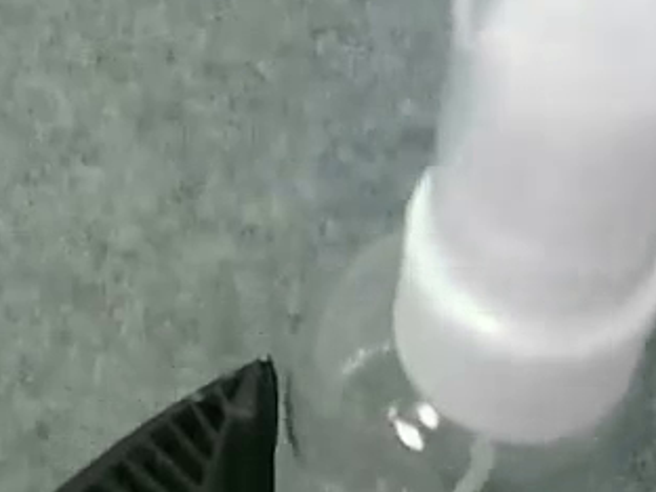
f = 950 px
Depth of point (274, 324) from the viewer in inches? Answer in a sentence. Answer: I'd estimate 9 in.
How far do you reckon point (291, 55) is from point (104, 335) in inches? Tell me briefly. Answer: About 4 in apart.
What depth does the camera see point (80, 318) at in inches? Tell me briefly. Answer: 9 in from the camera.
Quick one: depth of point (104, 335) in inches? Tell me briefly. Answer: Depth: 9 in.
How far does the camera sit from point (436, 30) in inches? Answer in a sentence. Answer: I'd say 10 in.
